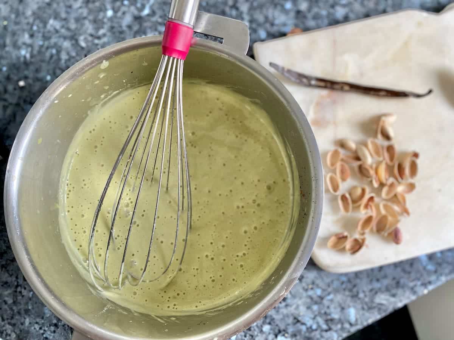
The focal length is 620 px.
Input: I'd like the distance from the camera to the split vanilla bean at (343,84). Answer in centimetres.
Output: The split vanilla bean at (343,84) has a depth from the camera of 50.5 cm.
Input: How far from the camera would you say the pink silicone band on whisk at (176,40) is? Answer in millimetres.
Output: Along the camera's viewing axis, the pink silicone band on whisk at (176,40) is 395 mm out.
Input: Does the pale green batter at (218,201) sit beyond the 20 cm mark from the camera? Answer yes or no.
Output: Yes
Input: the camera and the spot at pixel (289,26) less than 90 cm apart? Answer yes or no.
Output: Yes
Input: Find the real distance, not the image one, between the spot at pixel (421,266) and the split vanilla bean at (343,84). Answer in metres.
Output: The actual distance between the spot at pixel (421,266) and the split vanilla bean at (343,84) is close to 0.162 m.
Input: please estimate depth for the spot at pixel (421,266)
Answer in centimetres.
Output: In this image, the depth of the spot at pixel (421,266) is roughly 50.7 cm.
